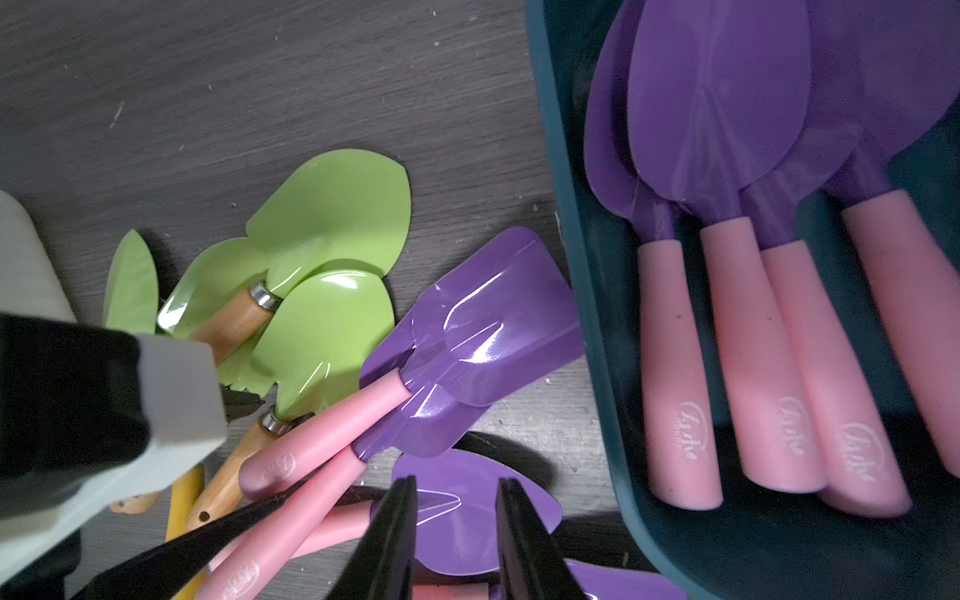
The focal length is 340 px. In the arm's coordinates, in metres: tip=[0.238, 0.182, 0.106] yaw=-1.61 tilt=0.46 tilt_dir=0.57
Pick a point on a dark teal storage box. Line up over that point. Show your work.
Dark teal storage box: at (572, 259)
Going straight down, the gripper lands at: (508, 393)
Gap right in the image ~ 0.029 m
Gap up in the image ~ 0.063 m
Image right, in the arm's axes = (cos(yaw), sin(yaw)) = (cos(-1.61), sin(-1.61)) = (-0.039, -0.999)
Image up, in the arm's axes = (-sin(yaw), cos(yaw)) = (0.999, -0.039)
Move = gap right * image right + gap up * image up = 0.029 * (-0.039, -0.999) + 0.063 * (0.999, -0.039) = (0.062, -0.031) m
Target = tip + move = (0.238, 0.182) + (0.062, -0.031) = (0.300, 0.151) m
Length of the move = sqrt(0.062**2 + (-0.031)**2) = 0.069 m
Already lined up (within 0.02 m)? 0.069 >= 0.02, so no
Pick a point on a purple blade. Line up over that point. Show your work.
Purple blade: at (468, 535)
Going straight down, the gripper lands at: (508, 393)
Gap right in the image ~ -0.021 m
Gap up in the image ~ -0.081 m
Image right, in the arm's axes = (cos(yaw), sin(yaw)) = (cos(-1.61), sin(-1.61)) = (-0.039, -0.999)
Image up, in the arm's axes = (-sin(yaw), cos(yaw)) = (0.999, -0.039)
Move = gap right * image right + gap up * image up = -0.021 * (-0.039, -0.999) + (-0.081) * (0.999, -0.039) = (-0.080, 0.024) m
Target = tip + move = (0.238, 0.182) + (-0.080, 0.024) = (0.158, 0.206) m
Length of the move = sqrt((-0.080)**2 + 0.024**2) = 0.084 m
Already lined up (within 0.02 m)? 0.084 >= 0.02, so no
